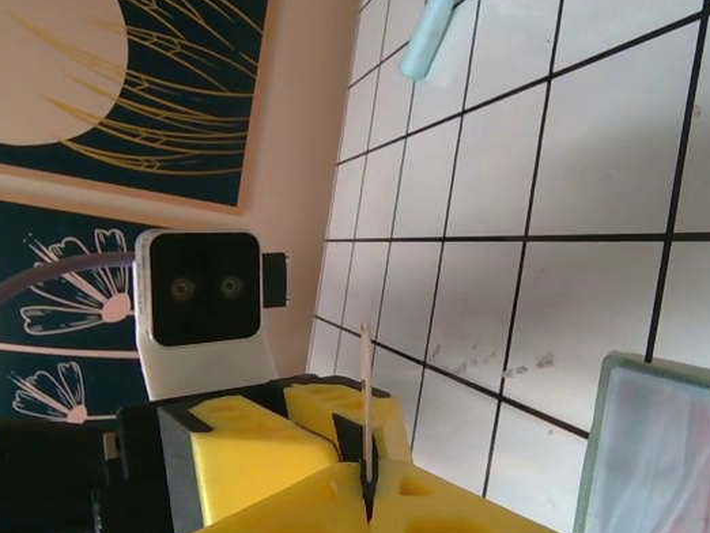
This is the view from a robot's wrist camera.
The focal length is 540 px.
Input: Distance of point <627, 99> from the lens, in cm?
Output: Approx. 27.4 centimeters.
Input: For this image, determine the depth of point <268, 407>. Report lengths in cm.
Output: Approx. 18.6 centimeters.
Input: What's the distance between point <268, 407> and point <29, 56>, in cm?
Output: Approx. 67.0 centimeters.
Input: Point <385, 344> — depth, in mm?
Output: Approx. 496 millimeters.
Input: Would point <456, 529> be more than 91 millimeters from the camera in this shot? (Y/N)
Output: N.
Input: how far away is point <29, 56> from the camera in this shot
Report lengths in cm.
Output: Approx. 66.1 centimeters.
